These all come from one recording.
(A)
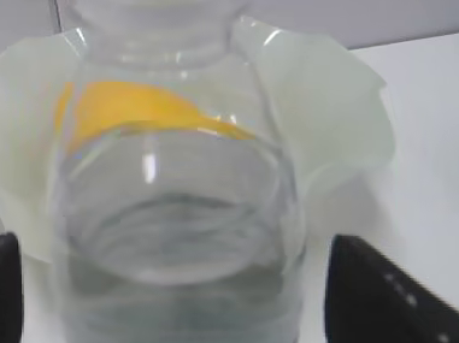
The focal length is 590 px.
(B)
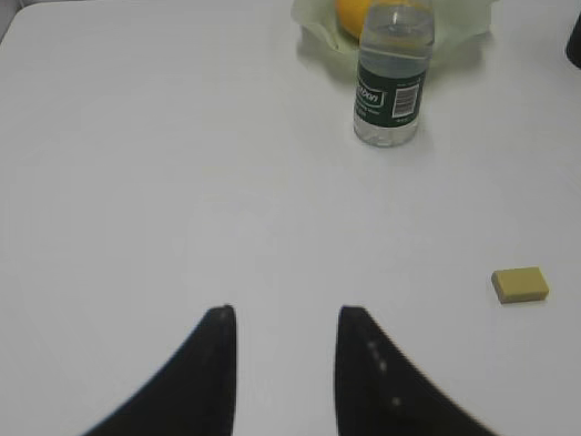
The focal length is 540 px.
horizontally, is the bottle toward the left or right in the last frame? Right
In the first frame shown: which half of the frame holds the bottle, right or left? Left
